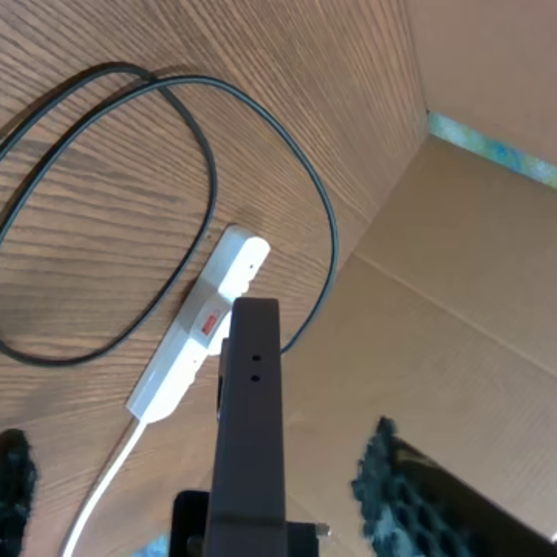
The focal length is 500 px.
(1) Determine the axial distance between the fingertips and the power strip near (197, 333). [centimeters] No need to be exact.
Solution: 30
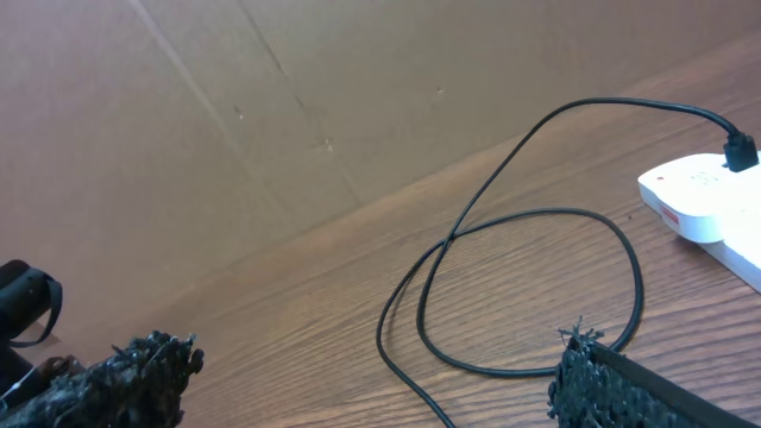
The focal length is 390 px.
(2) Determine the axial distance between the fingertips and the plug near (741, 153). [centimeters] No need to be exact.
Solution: 16
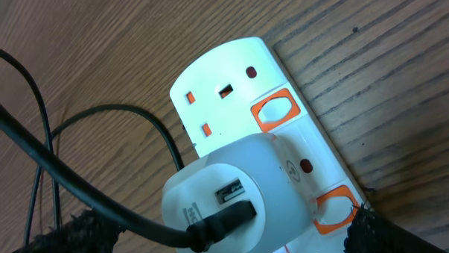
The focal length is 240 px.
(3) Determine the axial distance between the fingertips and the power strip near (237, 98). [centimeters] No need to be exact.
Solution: 5
